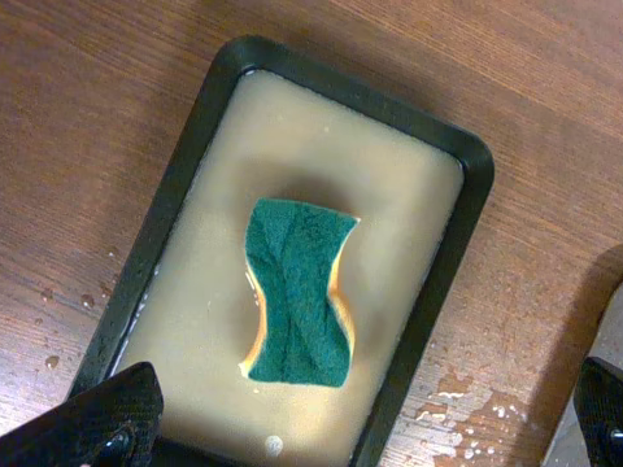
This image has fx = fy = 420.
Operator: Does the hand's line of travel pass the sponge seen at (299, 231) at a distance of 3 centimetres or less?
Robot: No
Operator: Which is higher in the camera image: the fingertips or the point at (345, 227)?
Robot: The point at (345, 227)
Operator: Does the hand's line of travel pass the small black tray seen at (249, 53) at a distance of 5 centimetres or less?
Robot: No
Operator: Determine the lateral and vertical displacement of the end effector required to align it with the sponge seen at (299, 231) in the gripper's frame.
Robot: Left by 4.5 centimetres, down by 4.3 centimetres
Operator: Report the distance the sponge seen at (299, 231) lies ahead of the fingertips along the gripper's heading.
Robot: Approximately 16.8 centimetres
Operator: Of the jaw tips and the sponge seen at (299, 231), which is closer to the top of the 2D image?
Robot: The sponge seen at (299, 231)
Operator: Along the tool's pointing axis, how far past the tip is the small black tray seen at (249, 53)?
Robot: Approximately 22.0 centimetres
